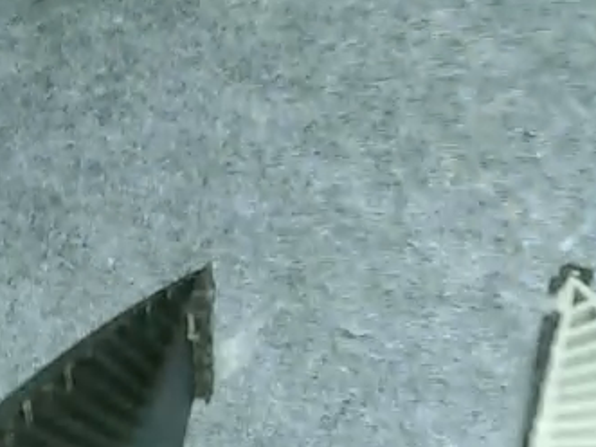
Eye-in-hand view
Which one's further back, the surface at (157, 181) or the surface at (92, 444)?
a: the surface at (157, 181)
b: the surface at (92, 444)
Answer: a: the surface at (157, 181)
How far is the surface at (283, 134) from where the picture was taken?
a: 23 cm
b: 43 cm
Answer: a: 23 cm
Please estimate how far the surface at (89, 208) lies from the surface at (121, 399).
a: 67 cm
b: 7 cm
c: 32 cm
d: 15 cm
Answer: d: 15 cm
What depth would a depth sensor at the camera report for the surface at (551, 417)?
a: 10 cm
b: 15 cm
c: 22 cm
d: 6 cm
Answer: a: 10 cm
please estimate depth for the surface at (56, 242)
a: 25 cm
b: 15 cm
Answer: a: 25 cm
Depth to the surface at (121, 399), please.
a: 5 cm
b: 20 cm
c: 10 cm
Answer: c: 10 cm
